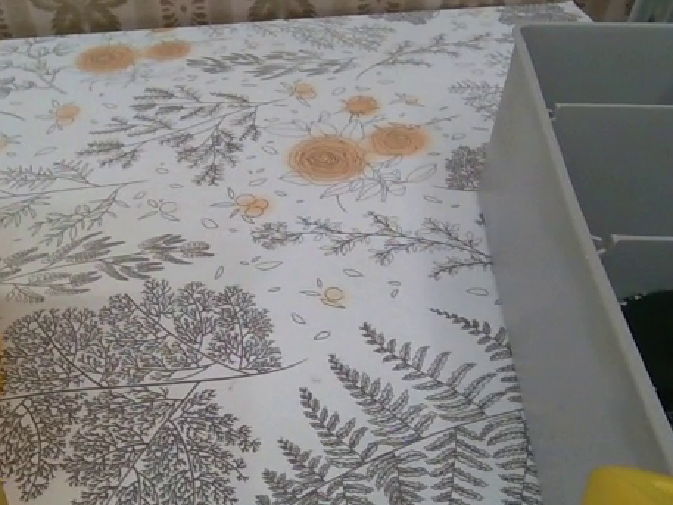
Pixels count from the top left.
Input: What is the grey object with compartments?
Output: A plastic organiser box
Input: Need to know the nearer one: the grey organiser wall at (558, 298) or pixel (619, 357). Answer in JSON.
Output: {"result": "pixel (619, 357)"}
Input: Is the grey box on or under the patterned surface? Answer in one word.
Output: On
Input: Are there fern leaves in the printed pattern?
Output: Yes, fern leaves are printed on the white surface.
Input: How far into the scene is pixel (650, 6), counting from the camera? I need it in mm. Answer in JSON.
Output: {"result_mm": 449}
